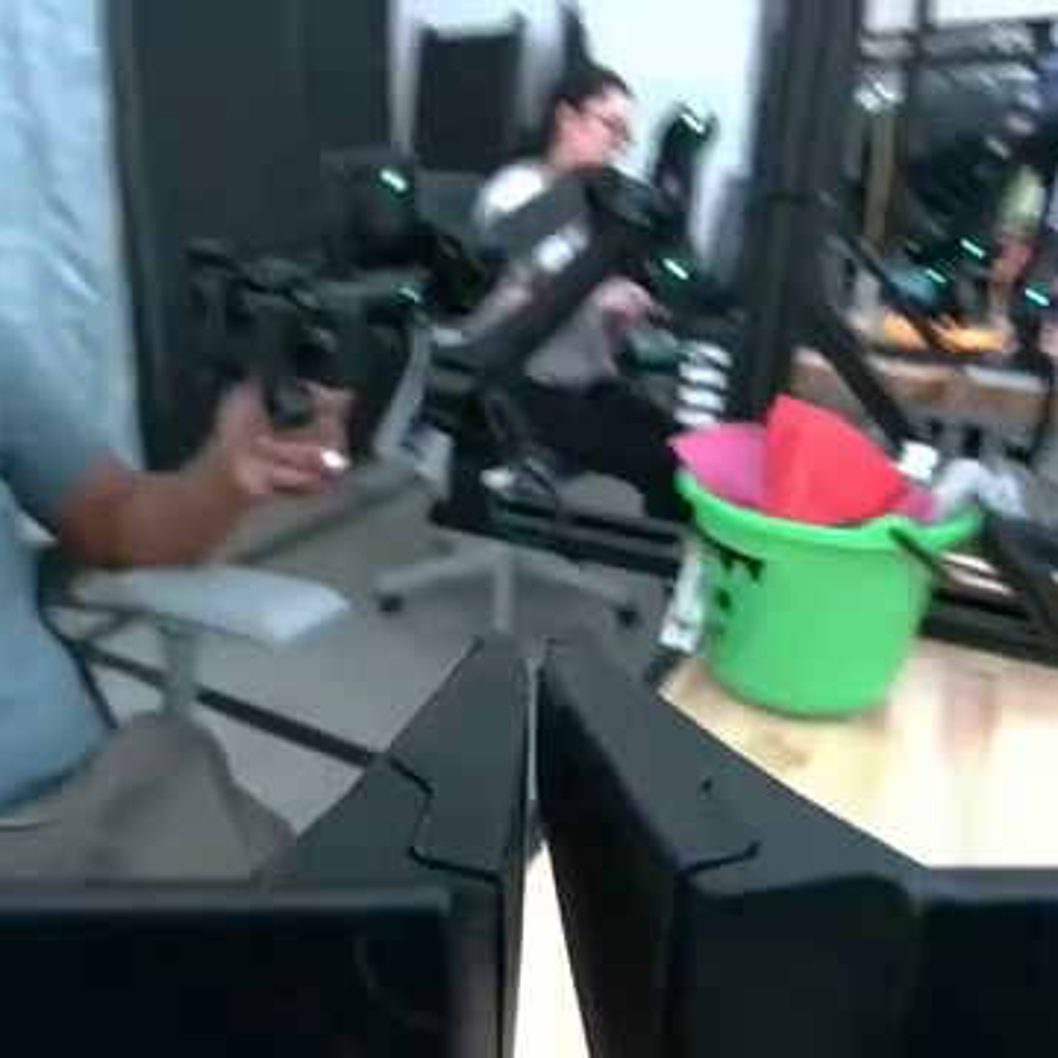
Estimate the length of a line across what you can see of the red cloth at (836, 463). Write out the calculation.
Actual span ≈ 7.1 cm
Endpoints: (768, 459), (894, 467)
Apparent span = √((894 − 768)² + (467 − 459)²) = 126 px
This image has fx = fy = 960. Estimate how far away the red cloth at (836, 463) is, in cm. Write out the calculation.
Depth = focal length × actual span ÷ apparent span = 960 × 7.1 ÷ 126 = 54.1 cm
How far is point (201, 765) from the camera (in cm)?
77.8
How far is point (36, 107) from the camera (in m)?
2.367
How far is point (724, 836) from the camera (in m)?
0.062
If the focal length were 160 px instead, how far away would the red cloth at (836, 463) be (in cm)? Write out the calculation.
Depth = focal length × actual span ÷ apparent span = 160 × 7.1 ÷ 126 = 9.0 cm
